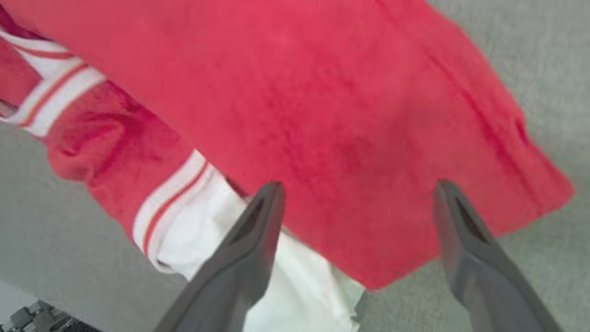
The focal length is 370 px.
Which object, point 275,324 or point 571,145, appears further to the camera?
point 275,324

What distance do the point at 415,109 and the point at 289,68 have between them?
0.187 feet

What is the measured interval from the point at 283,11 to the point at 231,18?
24 millimetres

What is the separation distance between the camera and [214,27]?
16.8 centimetres

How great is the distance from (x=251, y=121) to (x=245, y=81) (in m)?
0.02

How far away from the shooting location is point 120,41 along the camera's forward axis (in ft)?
0.56

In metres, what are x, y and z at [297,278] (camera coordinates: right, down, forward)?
(0.002, 0.047, 0.163)

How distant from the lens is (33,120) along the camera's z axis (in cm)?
18.0

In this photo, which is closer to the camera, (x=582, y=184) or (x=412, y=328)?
(x=582, y=184)

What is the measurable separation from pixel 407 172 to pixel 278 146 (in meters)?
0.06

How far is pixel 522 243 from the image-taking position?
0.15 m

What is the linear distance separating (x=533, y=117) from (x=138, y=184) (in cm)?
17.3

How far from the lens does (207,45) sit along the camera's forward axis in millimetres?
168

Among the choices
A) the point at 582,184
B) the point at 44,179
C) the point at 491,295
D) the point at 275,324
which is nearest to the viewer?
the point at 491,295

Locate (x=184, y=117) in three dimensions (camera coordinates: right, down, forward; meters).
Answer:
(-0.047, -0.021, 0.165)

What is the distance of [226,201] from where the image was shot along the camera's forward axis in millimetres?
158

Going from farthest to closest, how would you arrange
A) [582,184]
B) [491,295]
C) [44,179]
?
[44,179]
[582,184]
[491,295]

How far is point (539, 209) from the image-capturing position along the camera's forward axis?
14.0cm

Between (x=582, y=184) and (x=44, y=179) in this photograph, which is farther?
(x=44, y=179)

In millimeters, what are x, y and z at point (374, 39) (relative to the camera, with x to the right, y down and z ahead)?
(33, -52, 147)

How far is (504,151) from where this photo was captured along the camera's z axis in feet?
0.44

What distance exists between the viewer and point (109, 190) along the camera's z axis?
0.18m

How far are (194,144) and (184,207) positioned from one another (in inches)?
1.04
